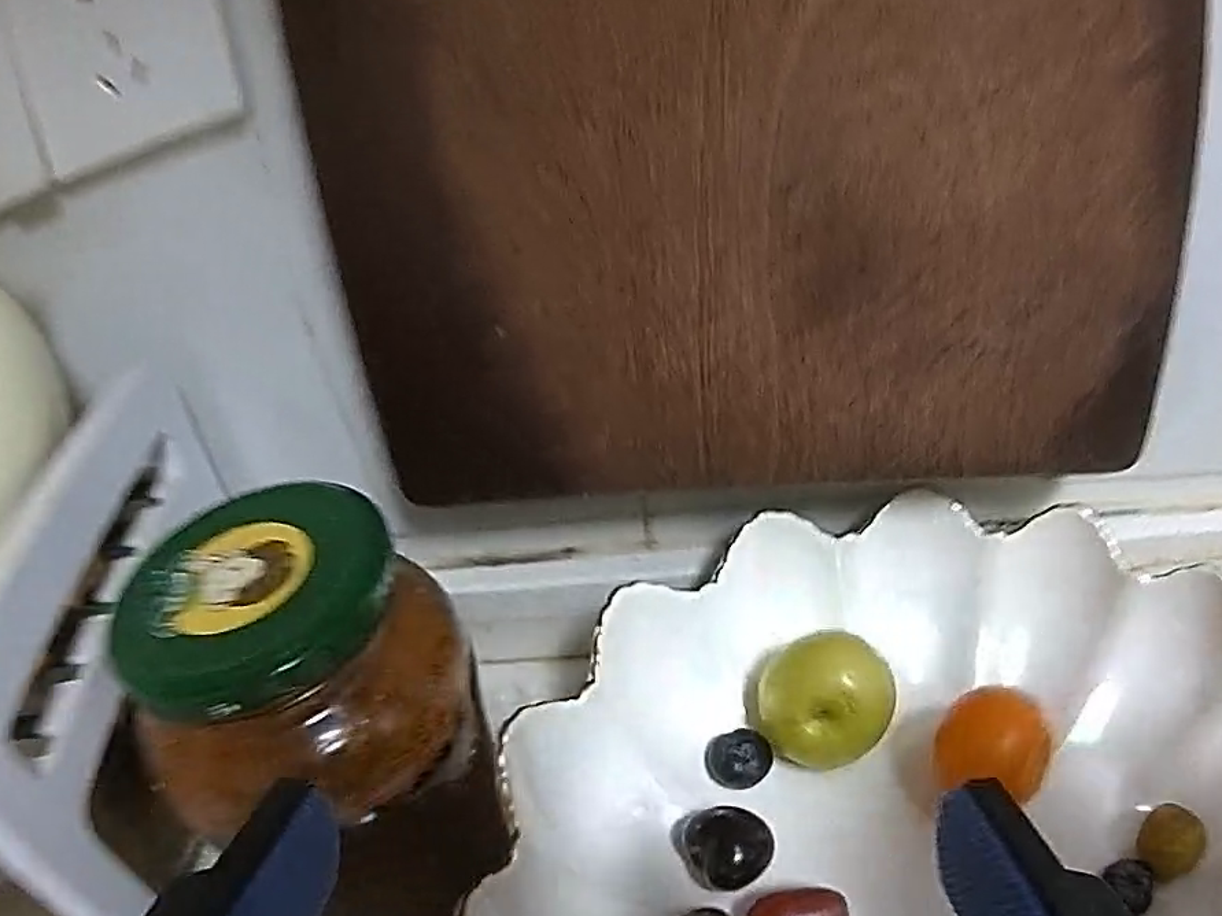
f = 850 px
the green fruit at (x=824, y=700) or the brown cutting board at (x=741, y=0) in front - the brown cutting board
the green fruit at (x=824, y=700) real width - 4.7cm
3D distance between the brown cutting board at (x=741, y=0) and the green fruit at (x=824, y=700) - 21.5cm
